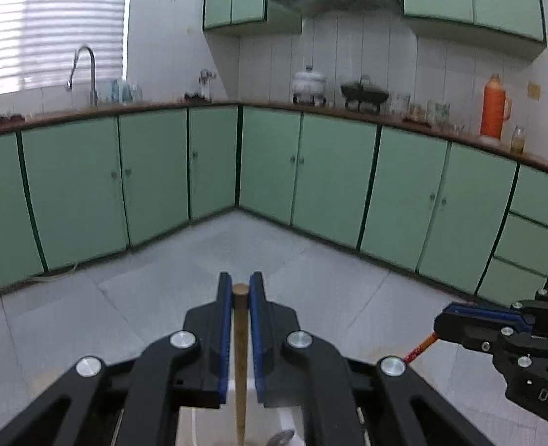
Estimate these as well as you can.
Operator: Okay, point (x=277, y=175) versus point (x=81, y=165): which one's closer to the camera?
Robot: point (x=81, y=165)
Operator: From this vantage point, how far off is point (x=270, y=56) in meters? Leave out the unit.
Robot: 2.23
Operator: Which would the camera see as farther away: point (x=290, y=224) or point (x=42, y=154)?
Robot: point (x=290, y=224)
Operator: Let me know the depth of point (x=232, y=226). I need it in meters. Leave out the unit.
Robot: 1.96
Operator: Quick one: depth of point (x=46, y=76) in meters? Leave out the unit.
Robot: 1.24
